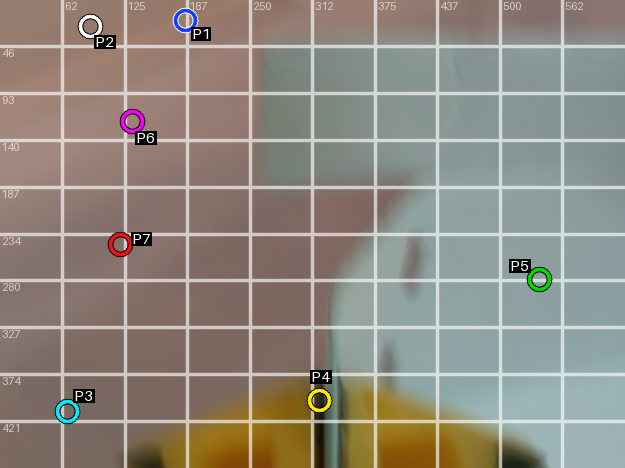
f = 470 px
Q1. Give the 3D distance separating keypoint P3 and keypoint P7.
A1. 86mm

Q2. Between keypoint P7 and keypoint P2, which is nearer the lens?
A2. Keypoint P7

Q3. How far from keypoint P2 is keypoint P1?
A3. 76mm

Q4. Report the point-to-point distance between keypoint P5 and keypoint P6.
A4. 264mm

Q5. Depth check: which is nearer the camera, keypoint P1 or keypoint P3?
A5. Keypoint P3

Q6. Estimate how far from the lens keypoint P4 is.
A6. 81mm

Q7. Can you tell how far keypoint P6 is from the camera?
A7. 309mm

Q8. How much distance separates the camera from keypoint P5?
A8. 152mm

